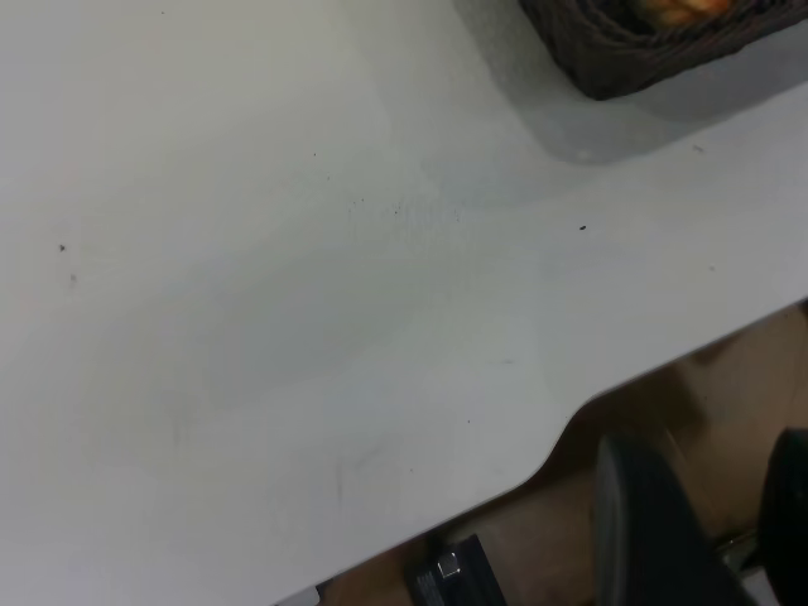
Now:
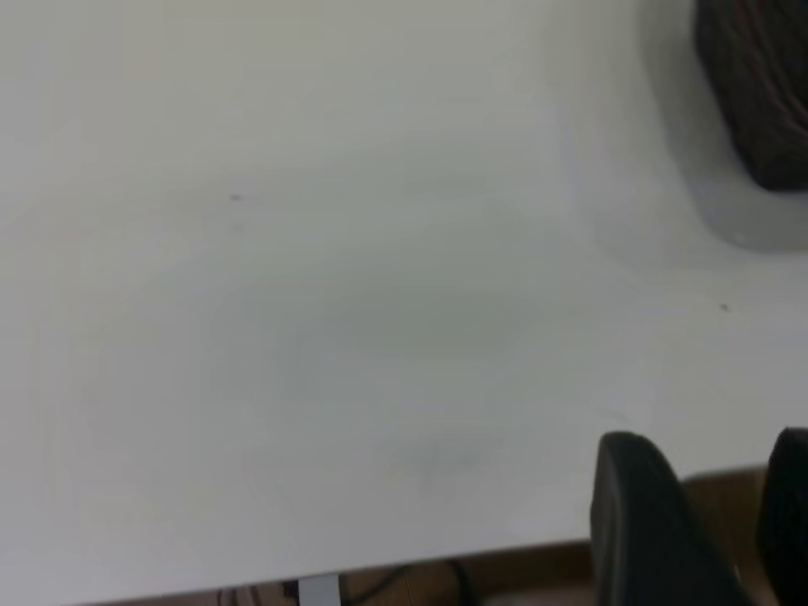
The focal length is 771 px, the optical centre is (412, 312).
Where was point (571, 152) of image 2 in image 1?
[398, 105]
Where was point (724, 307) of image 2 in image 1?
[580, 228]
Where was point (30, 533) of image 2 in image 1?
out of view
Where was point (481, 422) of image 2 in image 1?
[377, 405]
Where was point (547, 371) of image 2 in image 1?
[429, 336]
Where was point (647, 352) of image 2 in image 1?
[519, 292]
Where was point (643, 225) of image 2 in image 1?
[486, 165]
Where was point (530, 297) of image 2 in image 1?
[395, 265]
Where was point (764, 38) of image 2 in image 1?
out of view
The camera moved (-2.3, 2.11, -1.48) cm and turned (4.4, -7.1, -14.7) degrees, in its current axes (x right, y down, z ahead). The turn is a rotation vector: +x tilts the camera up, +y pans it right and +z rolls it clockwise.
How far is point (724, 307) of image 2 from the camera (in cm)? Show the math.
Same point in image 1: (580, 228)
Lens distortion: small
Without the rotation = (580, 228) rotated by (-4.4, 7.1, 14.7) degrees = (691, 344)
Shift in y = 344 - 307 = 37 px
Pixels from centre = 344 - 312 = 32 px
Depth = (focal length * move down - pixels from centre * move ahead) / shift = (771 * 2.11 - 32 * (-1.48)) / 37 = (1626.81 - (-47.36)) / 37 = 1674.17 / 37 = 45.2 cm
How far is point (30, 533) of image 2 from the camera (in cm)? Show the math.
Same point in image 1: out of view, so can't triangulate
Depth ~ 42.3 cm
